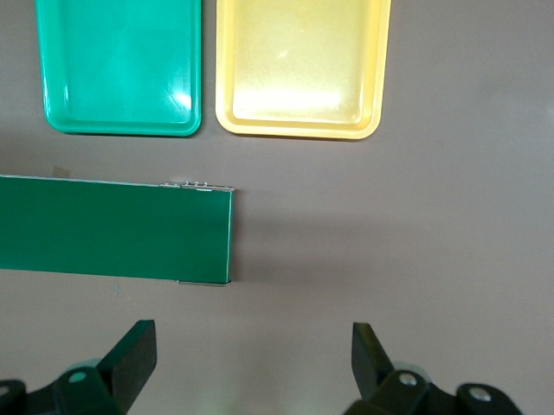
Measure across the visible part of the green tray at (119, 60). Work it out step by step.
Physical span ≈ 25.0 cm
Opposite edges: (41, 68), (200, 68)
Span in pixels = 200 − 41 = 159 px
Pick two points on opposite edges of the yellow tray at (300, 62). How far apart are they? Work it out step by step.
Physical span ≈ 26.5 cm
Opposite edges: (216, 69), (383, 69)
Span in pixels = 383 − 216 = 167 px
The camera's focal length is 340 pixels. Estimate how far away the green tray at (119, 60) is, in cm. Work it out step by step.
Depth = focal length × physical span ÷ span in pixels = 340 × 25.0 ÷ 159 = 53.5 cm
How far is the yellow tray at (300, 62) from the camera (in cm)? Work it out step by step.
Depth = focal length × physical span ÷ span in pixels = 340 × 26.5 ÷ 167 = 54.0 cm
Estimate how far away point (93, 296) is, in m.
0.61
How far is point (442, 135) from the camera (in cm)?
56.6
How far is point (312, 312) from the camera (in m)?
0.62
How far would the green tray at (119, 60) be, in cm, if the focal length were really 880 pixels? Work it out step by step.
Depth = focal length × physical span ÷ span in pixels = 880 × 25.0 ÷ 159 = 138.4 cm
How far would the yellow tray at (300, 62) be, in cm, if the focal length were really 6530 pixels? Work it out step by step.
Depth = focal length × physical span ÷ span in pixels = 6530 × 26.5 ÷ 167 = 1036.2 cm
